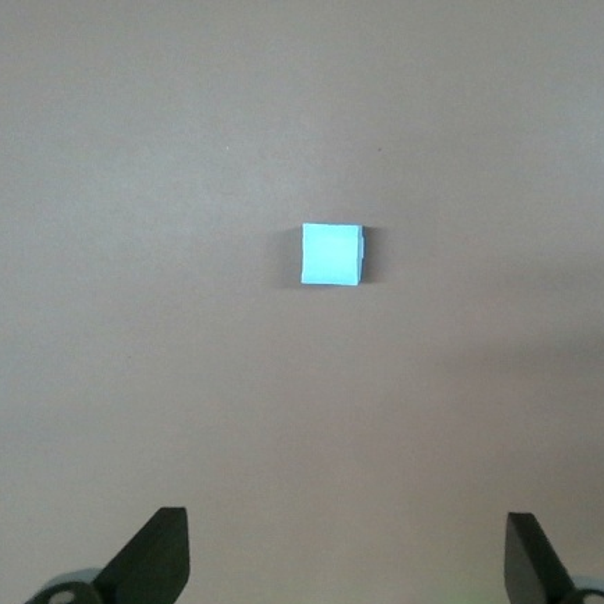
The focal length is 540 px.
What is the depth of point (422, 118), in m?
0.581
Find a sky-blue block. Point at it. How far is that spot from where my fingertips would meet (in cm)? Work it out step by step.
Where the fingertips would meet: pixel (347, 543), depth ≈ 16.4 cm
Sky-blue block: pixel (331, 244), depth ≈ 55.3 cm
Ahead = object depth - fingertip depth = 55.3 - 16.4 = 38.9 cm
Right of the fingertips ≈ -4.0 cm
Down from the fingertips ≈ -16.0 cm
Distance = sqrt(ahead^2 + right^2 + down^2) = sqrt(38.9^2 + (-4.0)^2 + (-16.0)^2) = 42.3 cm
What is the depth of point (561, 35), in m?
0.562
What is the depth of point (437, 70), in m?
0.571
